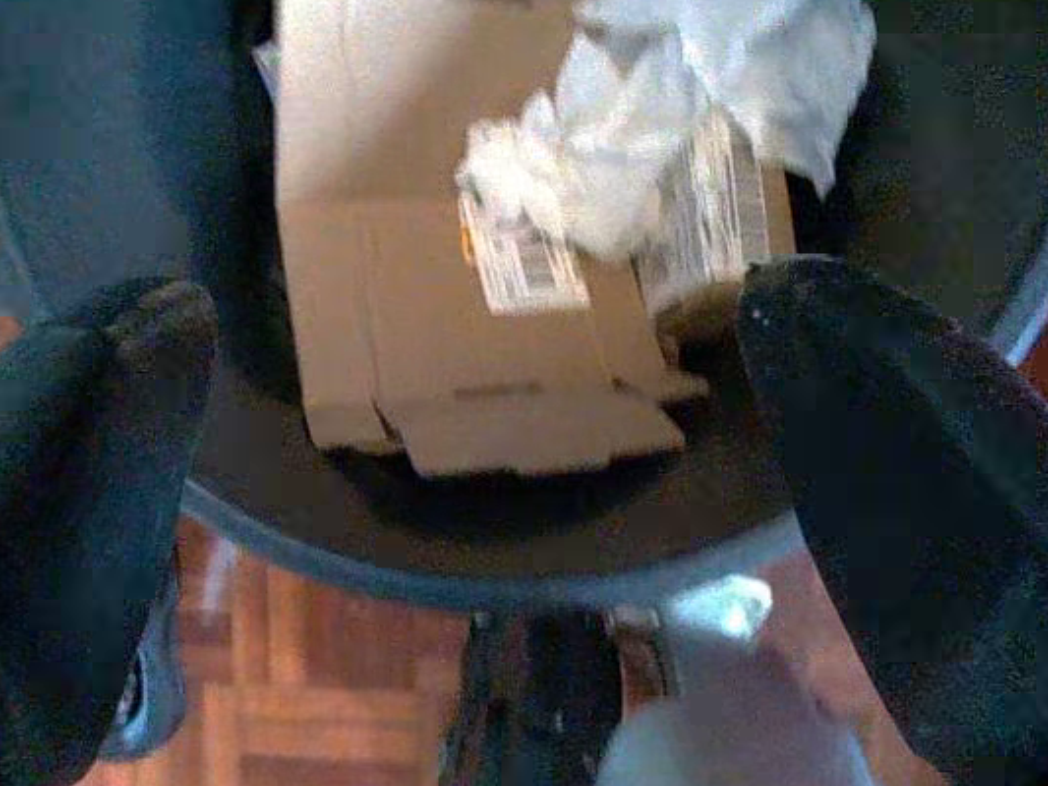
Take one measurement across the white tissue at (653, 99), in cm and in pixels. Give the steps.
True span ≈ 16.5 cm
Endpoints: (462, 162), (873, 28)
Span in pixels = √((873 − 462)² + (162 − 28)²) = 432 px
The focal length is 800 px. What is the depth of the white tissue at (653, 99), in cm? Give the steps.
Depth = focal length × true span / span in pixels = 800 × 16.5 / 432 = 30.6 cm
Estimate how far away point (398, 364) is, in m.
0.334
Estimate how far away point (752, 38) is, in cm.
29.1
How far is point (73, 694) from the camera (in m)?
0.069
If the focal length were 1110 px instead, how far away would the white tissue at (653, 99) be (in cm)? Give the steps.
Depth = focal length × true span / span in pixels = 1110 × 16.5 / 432 = 42.4 cm
